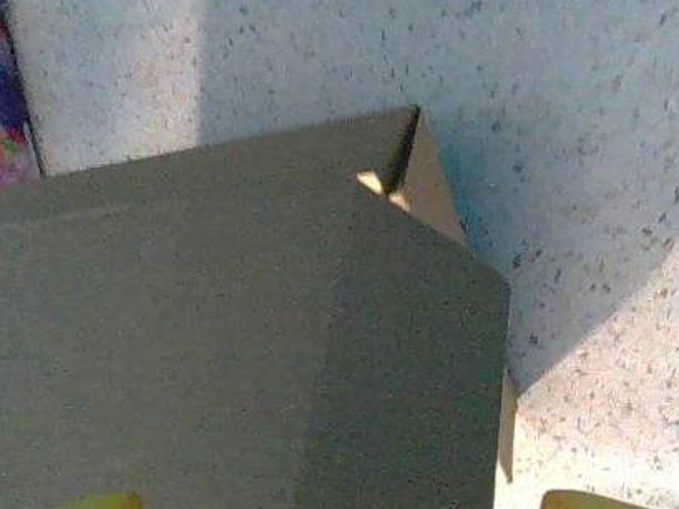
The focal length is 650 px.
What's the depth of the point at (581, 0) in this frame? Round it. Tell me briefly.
Estimated at 22 centimetres.

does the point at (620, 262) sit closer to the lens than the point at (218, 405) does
no

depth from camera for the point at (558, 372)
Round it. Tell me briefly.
I'd estimate 25 centimetres.

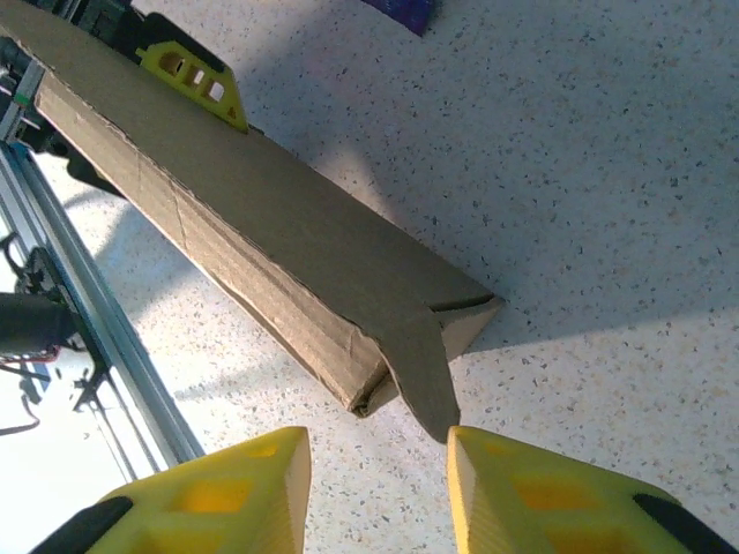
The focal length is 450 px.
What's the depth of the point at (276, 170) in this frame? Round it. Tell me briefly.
Estimated at 22 centimetres.

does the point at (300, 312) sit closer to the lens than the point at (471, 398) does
yes

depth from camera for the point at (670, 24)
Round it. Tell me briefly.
I'd estimate 22 centimetres.

